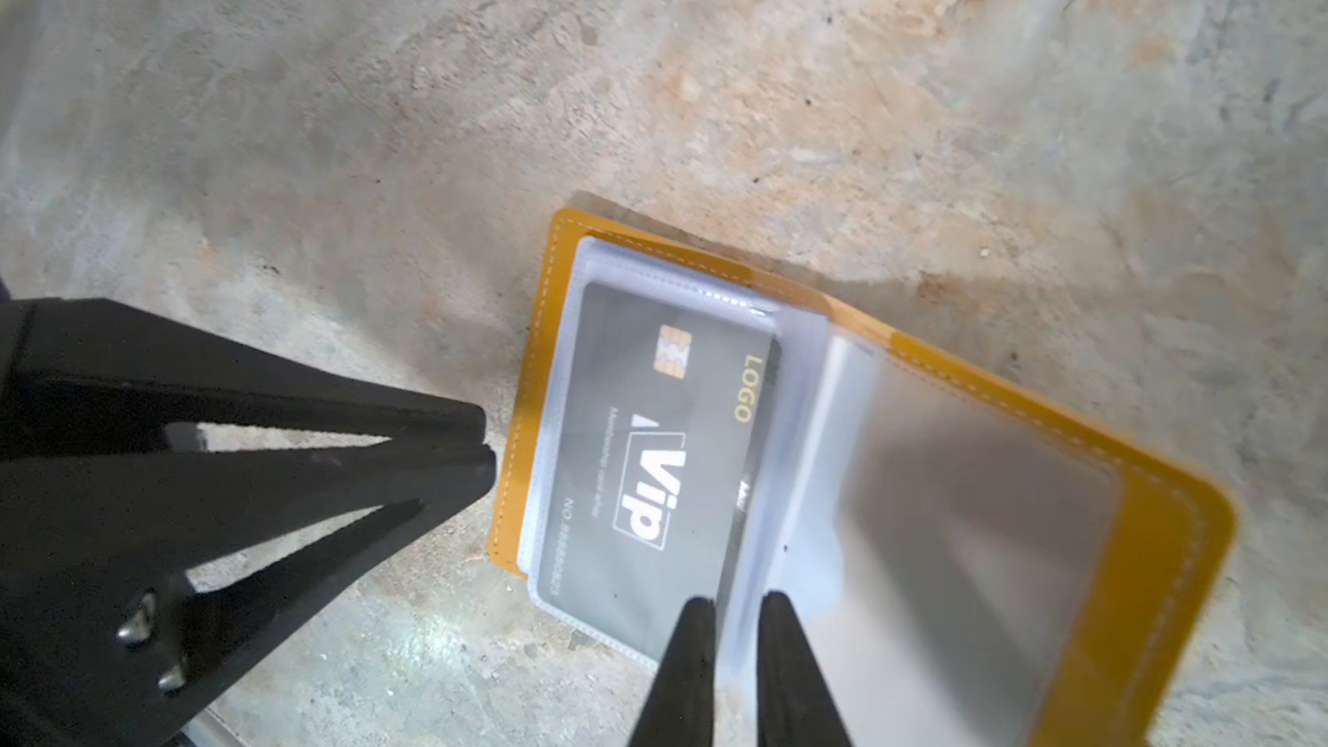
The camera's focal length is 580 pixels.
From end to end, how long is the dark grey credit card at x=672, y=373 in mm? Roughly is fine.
85
